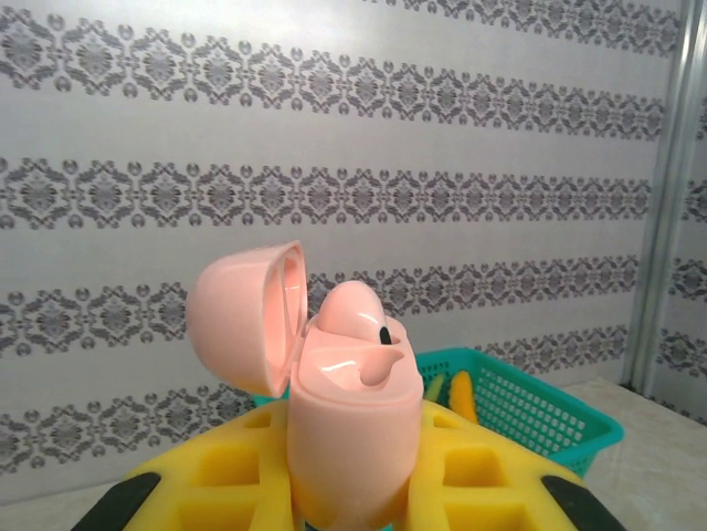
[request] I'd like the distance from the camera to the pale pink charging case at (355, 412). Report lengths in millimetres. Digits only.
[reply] 57
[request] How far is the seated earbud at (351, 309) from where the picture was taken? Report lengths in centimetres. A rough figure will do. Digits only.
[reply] 8
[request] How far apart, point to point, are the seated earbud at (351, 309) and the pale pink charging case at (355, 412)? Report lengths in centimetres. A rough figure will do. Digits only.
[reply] 3
